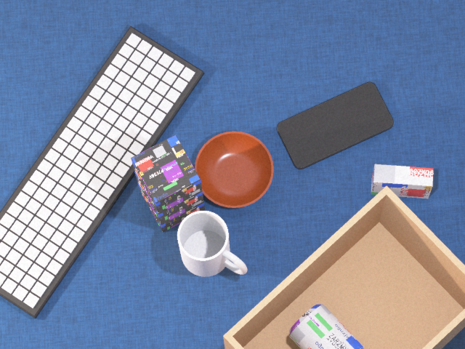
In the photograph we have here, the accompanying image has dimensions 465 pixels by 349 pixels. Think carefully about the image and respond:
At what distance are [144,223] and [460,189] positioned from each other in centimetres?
45.8

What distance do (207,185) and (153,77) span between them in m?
0.18

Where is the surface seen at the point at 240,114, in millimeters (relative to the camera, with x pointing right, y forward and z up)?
(11, 2717, 87)

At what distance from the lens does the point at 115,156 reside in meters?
2.69

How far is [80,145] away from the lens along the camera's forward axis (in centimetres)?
269.2

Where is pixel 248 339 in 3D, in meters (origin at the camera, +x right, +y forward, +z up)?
(0.023, 2.611, -0.232)

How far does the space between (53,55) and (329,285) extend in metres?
0.53

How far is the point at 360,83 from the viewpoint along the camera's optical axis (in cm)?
272.5

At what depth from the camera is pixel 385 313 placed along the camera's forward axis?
8.653 feet

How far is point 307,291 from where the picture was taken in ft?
8.69

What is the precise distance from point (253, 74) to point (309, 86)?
0.08 metres

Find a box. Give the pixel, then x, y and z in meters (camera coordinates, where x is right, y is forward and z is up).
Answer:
(402, 180), at (0.239, 2.610, -0.009)

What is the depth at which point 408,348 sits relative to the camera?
2.62 meters

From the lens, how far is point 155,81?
271.4cm

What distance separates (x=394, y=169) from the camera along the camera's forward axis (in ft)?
8.58

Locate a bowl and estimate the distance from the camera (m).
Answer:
[234, 169], 2.693 m
